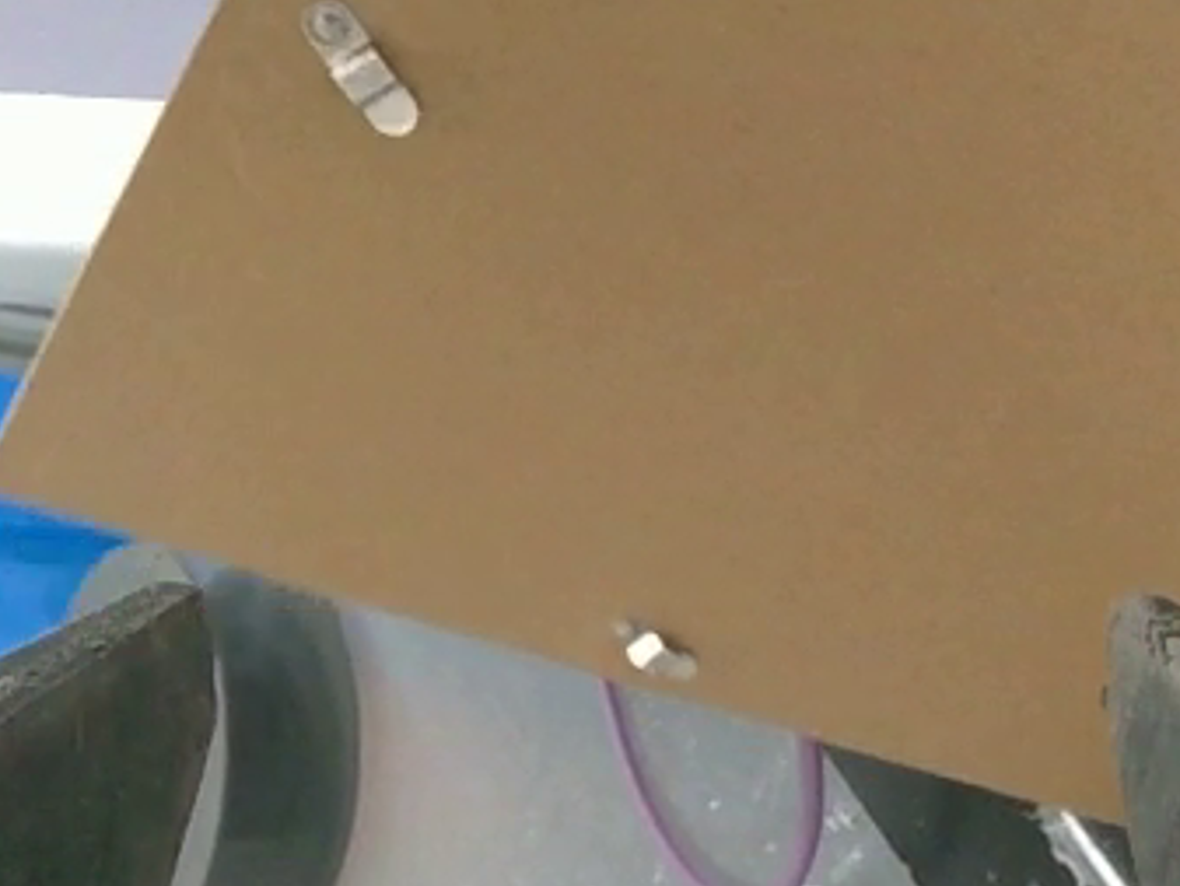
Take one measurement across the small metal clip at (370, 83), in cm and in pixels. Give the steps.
Actual size ≈ 2.2 cm
Endpoints: (312, 4), (405, 131)
Size in pixels = √((405 - 312)² + (131 - 4)²) = 157 px
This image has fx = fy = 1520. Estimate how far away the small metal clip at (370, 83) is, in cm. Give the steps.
Distance from the camera = focal length · actual size / size in pixels = 1520 · 2.2 / 157 = 21.3 cm
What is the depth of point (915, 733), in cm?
35.4
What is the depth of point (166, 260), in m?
0.236
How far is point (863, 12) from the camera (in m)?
0.233
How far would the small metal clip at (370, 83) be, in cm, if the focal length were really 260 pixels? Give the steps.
Distance from the camera = focal length · actual size / size in pixels = 260 · 2.2 / 157 = 3.6 cm
